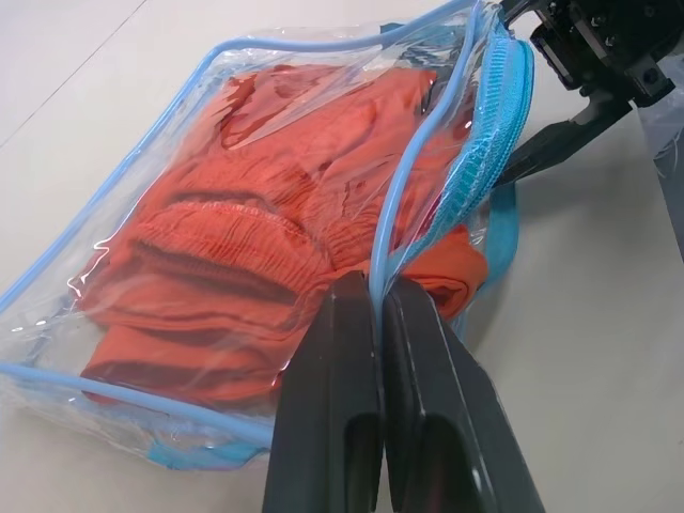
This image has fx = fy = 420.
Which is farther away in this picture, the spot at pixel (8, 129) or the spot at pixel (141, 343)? That would be the spot at pixel (8, 129).
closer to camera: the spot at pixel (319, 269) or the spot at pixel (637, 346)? That's the spot at pixel (319, 269).
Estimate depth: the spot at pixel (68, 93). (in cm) The depth is 33.3 centimeters.
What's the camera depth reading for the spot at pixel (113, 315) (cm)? It's roughly 16.8 centimeters from the lens.
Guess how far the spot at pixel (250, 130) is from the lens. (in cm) Estimated at 19.8 centimeters.
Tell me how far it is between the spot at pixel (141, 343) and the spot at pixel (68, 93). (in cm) About 28.2 centimeters.
